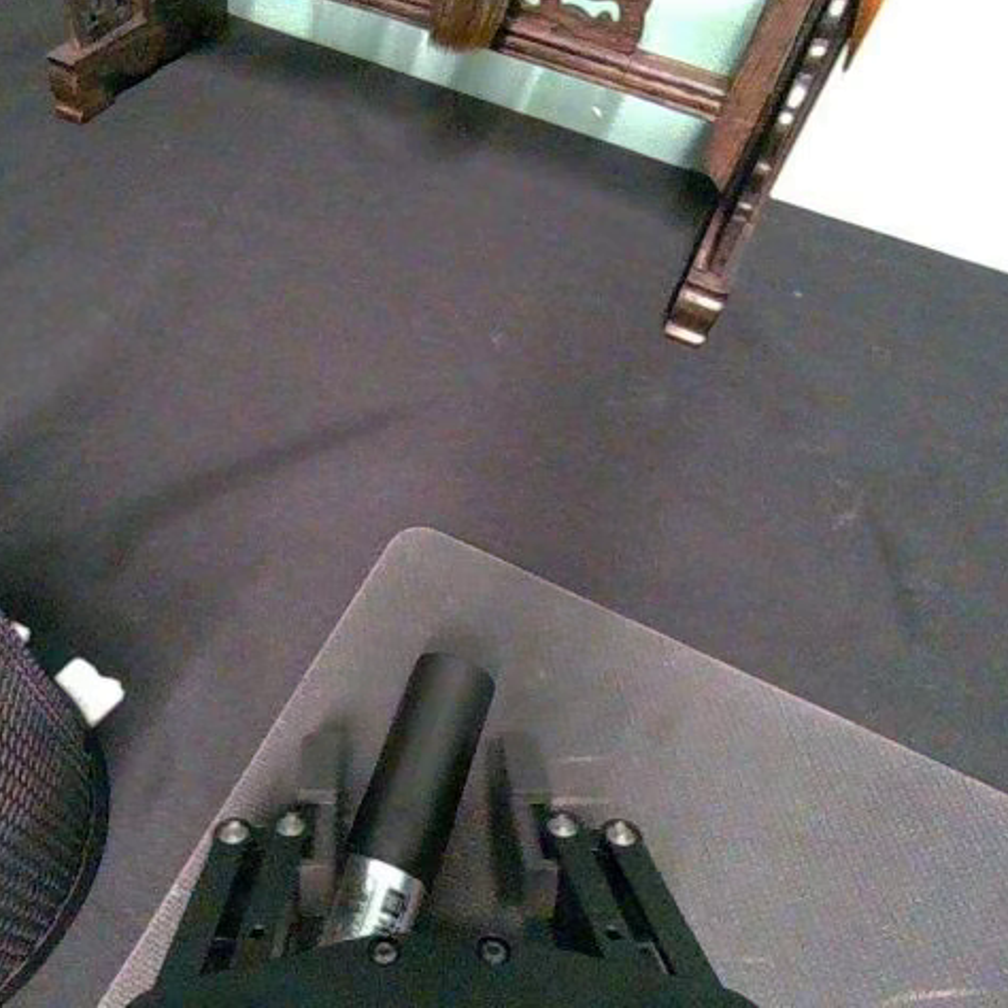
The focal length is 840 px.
**Question:** the black cylinder located at (402, 821) broader than 0.3 in
Write 1 for yes and 0 for no.
**Answer:** 1

